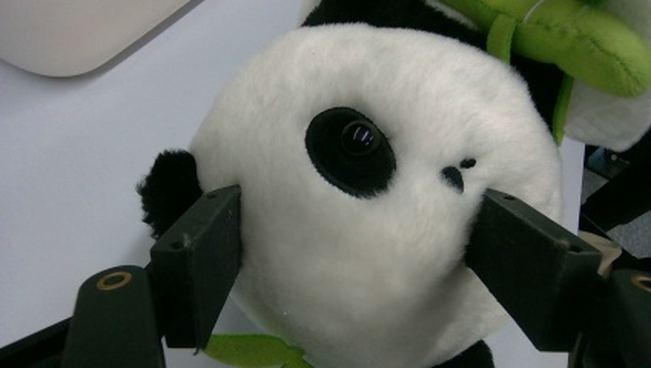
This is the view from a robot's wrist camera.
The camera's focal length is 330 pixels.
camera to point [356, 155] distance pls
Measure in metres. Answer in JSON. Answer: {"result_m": 0.090}
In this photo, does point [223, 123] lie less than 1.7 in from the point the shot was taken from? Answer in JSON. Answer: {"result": false}
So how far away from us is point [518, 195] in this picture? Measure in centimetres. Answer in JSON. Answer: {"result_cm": 9.0}
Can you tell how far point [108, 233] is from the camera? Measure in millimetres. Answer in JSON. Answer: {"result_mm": 166}
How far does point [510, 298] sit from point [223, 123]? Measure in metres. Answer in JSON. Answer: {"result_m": 0.088}
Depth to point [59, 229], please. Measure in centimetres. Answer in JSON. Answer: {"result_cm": 16.3}
